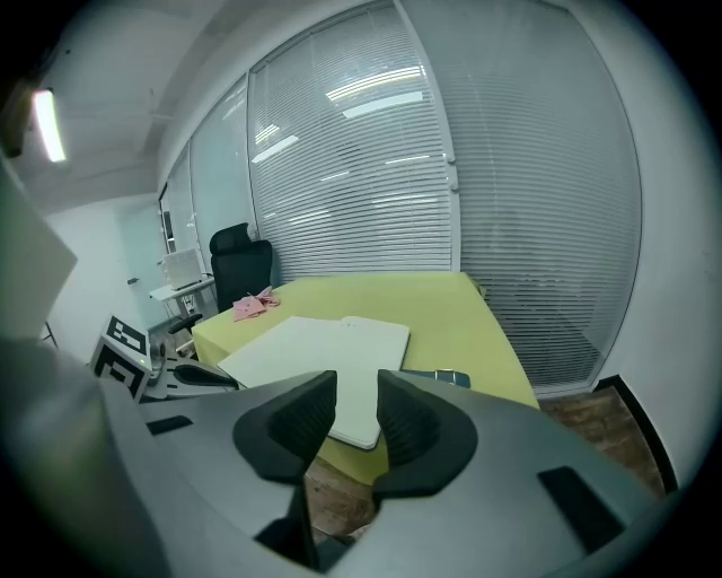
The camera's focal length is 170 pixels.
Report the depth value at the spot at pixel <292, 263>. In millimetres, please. 916 millimetres
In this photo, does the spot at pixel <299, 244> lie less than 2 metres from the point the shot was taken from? yes
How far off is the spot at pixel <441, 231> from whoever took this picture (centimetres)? 60.5 centimetres
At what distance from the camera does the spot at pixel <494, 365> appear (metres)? 0.182 metres
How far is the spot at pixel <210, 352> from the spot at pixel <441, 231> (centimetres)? 84.1 centimetres
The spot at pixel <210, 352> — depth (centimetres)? 33.9 centimetres
